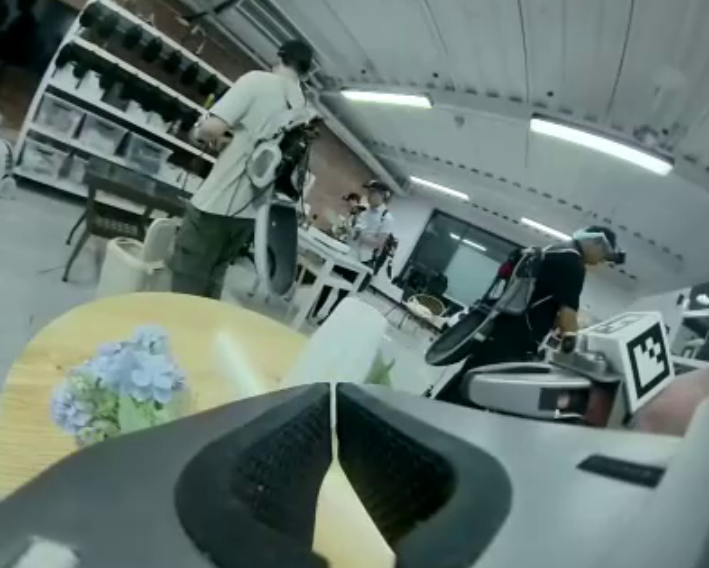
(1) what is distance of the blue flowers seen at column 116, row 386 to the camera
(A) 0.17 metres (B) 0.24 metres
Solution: (A) 0.17 metres
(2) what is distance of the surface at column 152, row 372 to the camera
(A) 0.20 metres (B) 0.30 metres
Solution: (A) 0.20 metres
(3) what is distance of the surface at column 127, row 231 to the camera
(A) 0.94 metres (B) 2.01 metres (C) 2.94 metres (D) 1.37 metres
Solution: (D) 1.37 metres
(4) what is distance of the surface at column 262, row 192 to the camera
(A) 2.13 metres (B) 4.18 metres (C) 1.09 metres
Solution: (C) 1.09 metres
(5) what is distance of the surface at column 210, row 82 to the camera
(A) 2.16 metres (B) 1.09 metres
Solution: (A) 2.16 metres
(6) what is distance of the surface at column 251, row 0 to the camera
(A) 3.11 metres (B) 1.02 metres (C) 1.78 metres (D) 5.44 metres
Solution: (C) 1.78 metres
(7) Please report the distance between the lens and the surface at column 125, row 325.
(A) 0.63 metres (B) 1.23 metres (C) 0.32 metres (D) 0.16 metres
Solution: (C) 0.32 metres
